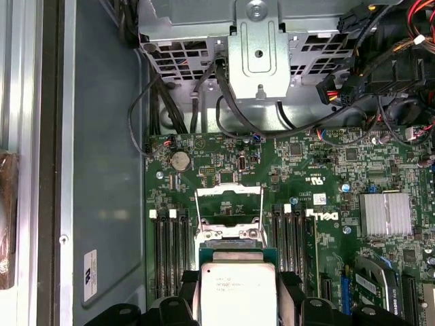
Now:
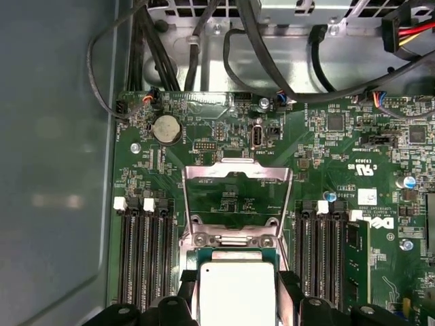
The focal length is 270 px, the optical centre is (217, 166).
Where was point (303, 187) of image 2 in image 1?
[276, 195]
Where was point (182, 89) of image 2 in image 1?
[188, 131]
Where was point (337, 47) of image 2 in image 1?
[296, 94]
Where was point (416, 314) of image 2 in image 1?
[351, 274]
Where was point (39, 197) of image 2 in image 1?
[113, 214]
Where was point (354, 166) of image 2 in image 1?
[309, 179]
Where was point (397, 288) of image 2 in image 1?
[343, 259]
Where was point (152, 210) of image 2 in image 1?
[175, 217]
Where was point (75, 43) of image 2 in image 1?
[122, 114]
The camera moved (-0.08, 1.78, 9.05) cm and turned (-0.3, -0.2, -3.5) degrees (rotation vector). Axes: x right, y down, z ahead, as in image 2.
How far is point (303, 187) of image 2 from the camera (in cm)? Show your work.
Match in image 1: (276, 195)
Lens distortion: small
With the camera's turn undone = (276, 195) rotated by (0.3, 0.2, 3.5) degrees = (275, 197)
Disparity in x = 275 - 303 = -28 px
Pixels from centre = 275 - 217 = 58 px
Depth = (focal length × move right - pixels from centre × move ahead) / disparity = (270 × (-0.08) - 58 × 9.05) / (-28) = (-21.6 - 524.9) / (-28) = -546.5 / (-28) = 19.5 cm
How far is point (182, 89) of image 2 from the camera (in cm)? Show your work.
Match in image 1: (188, 131)
Lens distortion: small
With the camera's turn undone = (188, 131) rotated by (0.3, 0.2, 3.5) degrees = (191, 128)
Disparity in y = 128 - 89 = 39 px
Pixels from centre = 128 - 166 = -38 px
Depth = (focal length × move down - pixels from centre × move ahead) / disparity = (270 × 1.78 - (-38) × 9.05) / 39 = (480.6 - (-343.9)) / 39 = 824.5 / 39 = 21.1 cm
